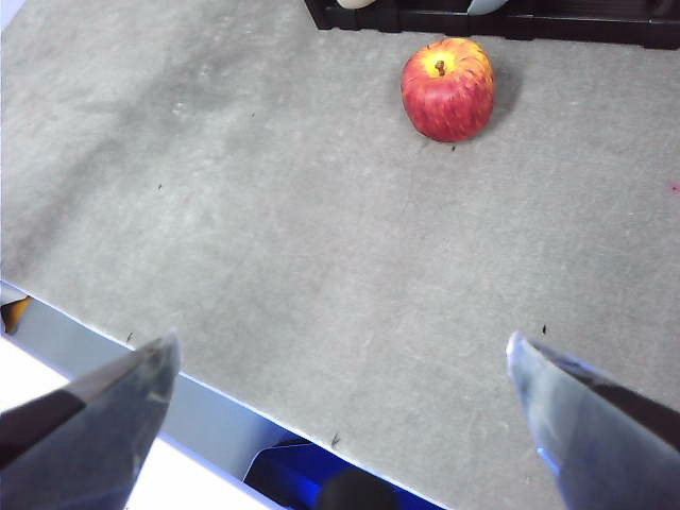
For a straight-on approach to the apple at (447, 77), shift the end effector 7.3 cm to the right and 6.6 cm up.
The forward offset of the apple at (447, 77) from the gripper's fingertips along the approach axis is 25.8 cm.
